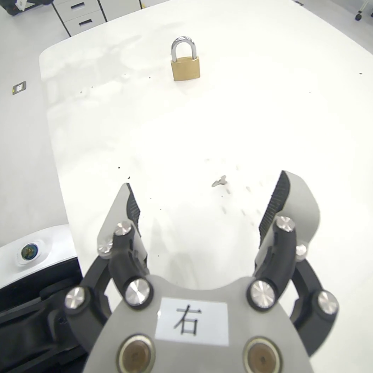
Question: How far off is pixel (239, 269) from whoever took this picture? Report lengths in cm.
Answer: 17.5 centimeters

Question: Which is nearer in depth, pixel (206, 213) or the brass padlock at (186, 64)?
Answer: pixel (206, 213)

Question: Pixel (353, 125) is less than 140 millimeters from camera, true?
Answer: no

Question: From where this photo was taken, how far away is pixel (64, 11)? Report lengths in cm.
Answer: 115.8 centimeters

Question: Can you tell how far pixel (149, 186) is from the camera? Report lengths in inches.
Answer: 8.7 inches

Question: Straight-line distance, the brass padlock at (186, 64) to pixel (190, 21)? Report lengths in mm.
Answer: 196 millimeters

